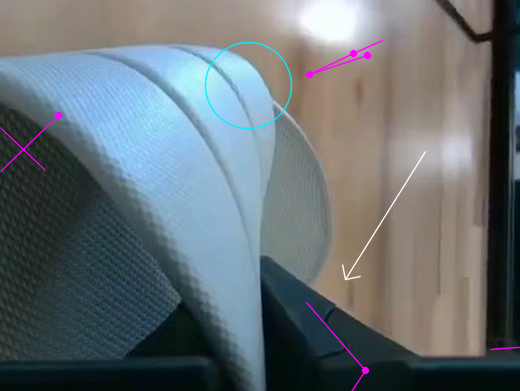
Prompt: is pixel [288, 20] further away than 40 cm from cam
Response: no

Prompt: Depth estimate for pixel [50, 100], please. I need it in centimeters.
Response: roughly 6.4 cm

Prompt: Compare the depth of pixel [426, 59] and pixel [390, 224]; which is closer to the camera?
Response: pixel [390, 224]

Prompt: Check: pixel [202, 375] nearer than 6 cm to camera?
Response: yes

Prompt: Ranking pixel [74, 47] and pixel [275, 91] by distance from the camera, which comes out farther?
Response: pixel [275, 91]

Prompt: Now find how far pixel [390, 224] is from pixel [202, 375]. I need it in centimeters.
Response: roughly 30.9 cm

